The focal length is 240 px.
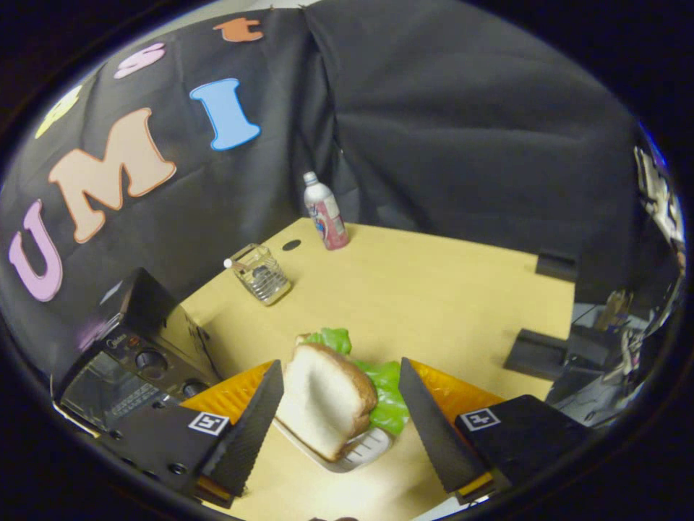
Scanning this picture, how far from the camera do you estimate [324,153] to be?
85.0 centimetres

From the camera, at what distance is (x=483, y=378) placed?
0.201 metres

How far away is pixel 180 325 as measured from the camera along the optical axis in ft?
0.901

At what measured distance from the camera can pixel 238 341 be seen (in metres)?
0.350

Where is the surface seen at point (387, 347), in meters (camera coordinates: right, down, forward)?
(0.051, 0.125, 0.277)

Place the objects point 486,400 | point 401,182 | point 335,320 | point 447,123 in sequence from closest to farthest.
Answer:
point 486,400, point 335,320, point 447,123, point 401,182

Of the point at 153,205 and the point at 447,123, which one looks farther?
the point at 447,123

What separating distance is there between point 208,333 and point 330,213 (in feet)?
1.261

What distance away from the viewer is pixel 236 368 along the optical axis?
300 mm

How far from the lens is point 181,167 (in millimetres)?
503

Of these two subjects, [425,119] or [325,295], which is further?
[425,119]

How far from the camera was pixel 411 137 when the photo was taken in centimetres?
70.5

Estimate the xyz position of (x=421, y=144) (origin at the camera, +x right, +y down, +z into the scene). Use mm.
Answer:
(258, -462, 701)

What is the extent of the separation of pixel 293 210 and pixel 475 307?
0.685 m

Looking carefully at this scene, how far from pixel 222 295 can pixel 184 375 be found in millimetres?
334

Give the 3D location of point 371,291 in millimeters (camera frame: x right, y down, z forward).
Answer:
(40, 57, 378)

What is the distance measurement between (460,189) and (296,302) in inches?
27.05

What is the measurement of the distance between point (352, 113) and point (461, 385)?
40.02 inches

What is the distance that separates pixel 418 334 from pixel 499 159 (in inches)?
25.66

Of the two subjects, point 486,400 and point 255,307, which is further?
point 255,307

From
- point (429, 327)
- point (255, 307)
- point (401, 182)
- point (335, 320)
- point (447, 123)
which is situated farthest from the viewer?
point (401, 182)

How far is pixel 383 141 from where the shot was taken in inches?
31.26

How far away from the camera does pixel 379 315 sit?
0.329 meters
